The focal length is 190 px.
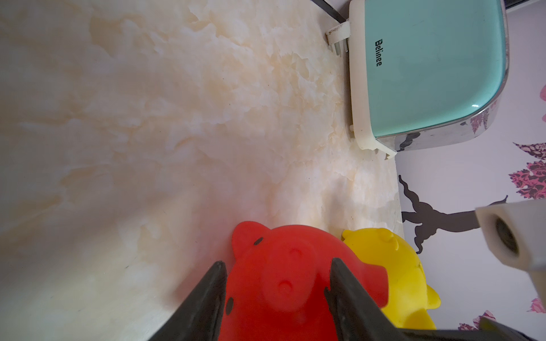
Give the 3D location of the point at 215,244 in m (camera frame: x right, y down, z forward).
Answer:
(-0.047, 0.059, 0.149)

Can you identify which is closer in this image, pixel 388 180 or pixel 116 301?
pixel 116 301

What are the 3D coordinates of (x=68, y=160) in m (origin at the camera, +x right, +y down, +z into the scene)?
(-0.104, -0.001, 0.096)

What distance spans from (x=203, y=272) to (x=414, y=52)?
386 mm

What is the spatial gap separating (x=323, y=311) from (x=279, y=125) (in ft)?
0.532

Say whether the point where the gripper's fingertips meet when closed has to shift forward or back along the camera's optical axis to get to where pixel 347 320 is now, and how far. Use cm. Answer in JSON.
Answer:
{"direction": "back", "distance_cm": 2.0}

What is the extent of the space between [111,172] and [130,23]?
3.41 inches

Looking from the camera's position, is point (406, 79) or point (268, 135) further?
point (406, 79)

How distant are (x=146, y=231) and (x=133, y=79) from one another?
88 millimetres

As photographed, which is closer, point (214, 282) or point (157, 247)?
point (214, 282)

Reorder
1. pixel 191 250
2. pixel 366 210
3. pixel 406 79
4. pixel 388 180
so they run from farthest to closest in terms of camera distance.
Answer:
1. pixel 388 180
2. pixel 366 210
3. pixel 406 79
4. pixel 191 250

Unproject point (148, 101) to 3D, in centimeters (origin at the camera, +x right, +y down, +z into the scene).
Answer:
(-8.2, -3.7, 12.2)

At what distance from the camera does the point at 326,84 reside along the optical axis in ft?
0.980

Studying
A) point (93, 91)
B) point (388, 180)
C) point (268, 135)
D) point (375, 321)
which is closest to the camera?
point (375, 321)

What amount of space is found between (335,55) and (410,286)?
32.6cm

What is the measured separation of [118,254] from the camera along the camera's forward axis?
10.7 centimetres

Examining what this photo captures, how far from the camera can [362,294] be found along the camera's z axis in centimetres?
7.2

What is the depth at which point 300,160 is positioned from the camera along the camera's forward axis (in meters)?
0.238

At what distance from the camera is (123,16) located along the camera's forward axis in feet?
0.381

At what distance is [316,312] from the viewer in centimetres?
9.3

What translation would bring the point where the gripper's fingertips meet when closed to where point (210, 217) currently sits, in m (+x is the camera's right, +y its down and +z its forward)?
(-0.051, -0.011, 0.052)

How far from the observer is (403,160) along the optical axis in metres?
0.643

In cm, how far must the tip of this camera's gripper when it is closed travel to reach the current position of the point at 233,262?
7.8

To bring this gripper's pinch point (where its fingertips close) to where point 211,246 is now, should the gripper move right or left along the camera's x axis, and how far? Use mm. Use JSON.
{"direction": "left", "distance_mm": 49}

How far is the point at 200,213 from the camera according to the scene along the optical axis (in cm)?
14.2

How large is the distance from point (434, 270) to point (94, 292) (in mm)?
866

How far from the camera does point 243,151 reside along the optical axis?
6.89 inches
